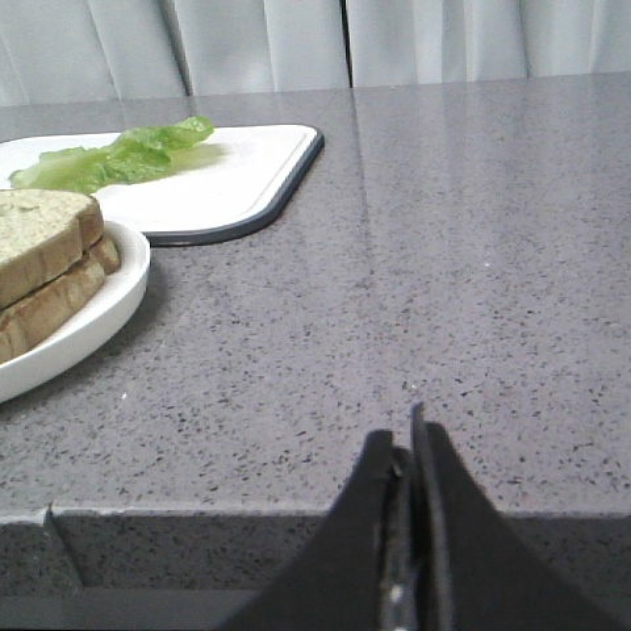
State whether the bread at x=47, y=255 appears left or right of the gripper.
I'm going with left.

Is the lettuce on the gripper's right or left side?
Left, as far as I can tell.

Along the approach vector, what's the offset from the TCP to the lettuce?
Roughly 38.7 centimeters ahead of the tips.

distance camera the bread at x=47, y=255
It's about 29.7 centimeters away.

